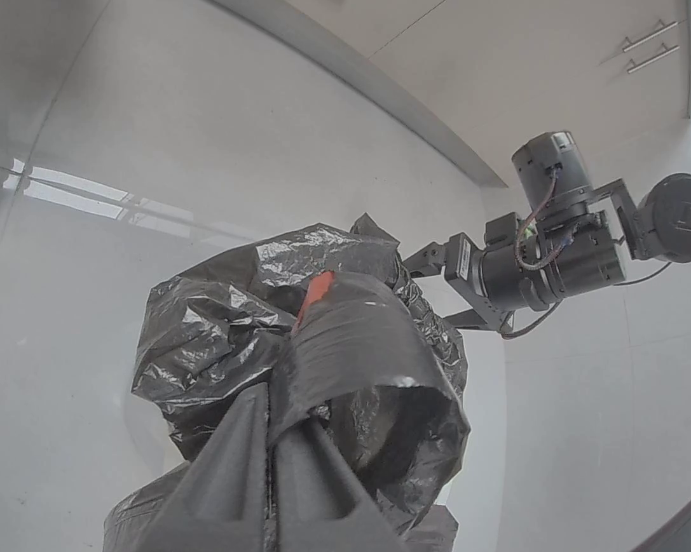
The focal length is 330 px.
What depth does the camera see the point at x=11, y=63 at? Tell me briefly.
Measured from the camera, the point at x=11, y=63 is 207 millimetres away.
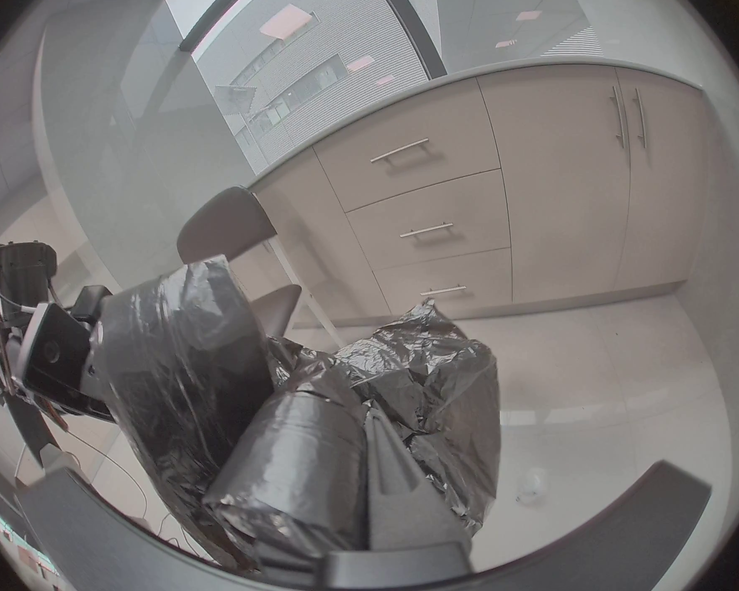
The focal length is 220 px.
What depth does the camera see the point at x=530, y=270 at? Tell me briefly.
Measured from the camera, the point at x=530, y=270 is 573 millimetres away.
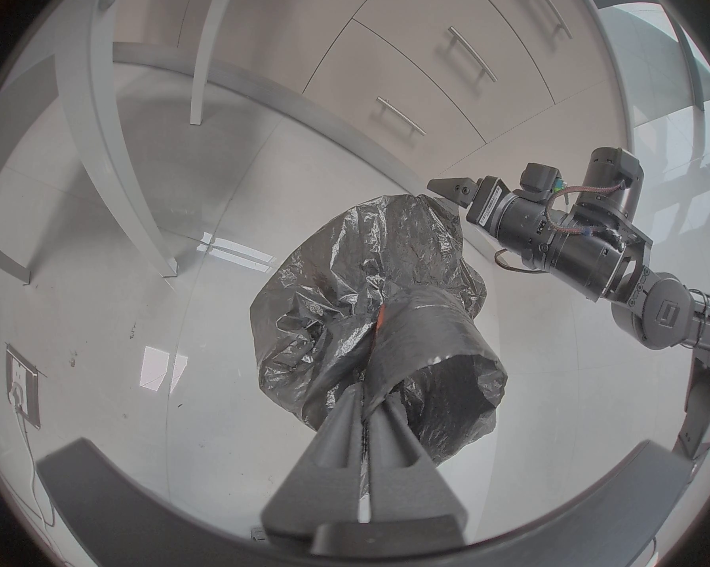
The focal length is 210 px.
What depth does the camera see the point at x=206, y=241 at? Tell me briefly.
Measured from the camera, the point at x=206, y=241 is 319 millimetres away.
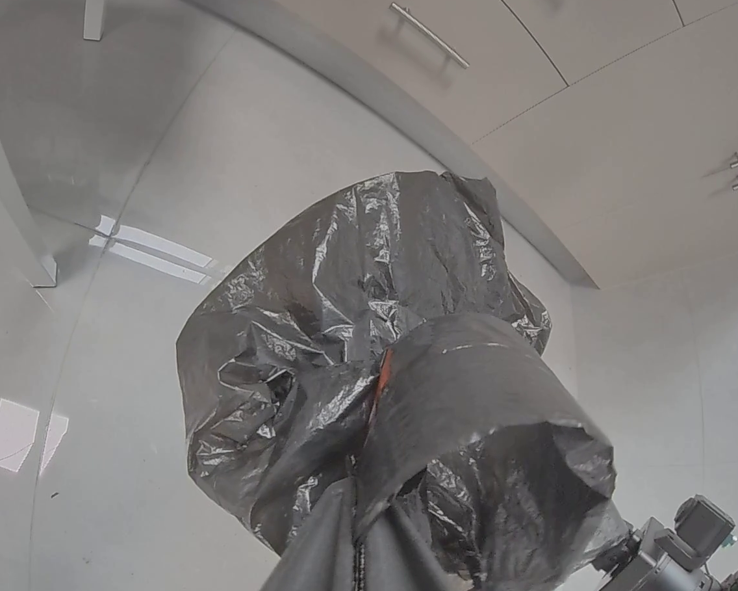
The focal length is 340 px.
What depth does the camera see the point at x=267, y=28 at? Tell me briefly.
Measured from the camera, the point at x=267, y=28 is 499 millimetres away.
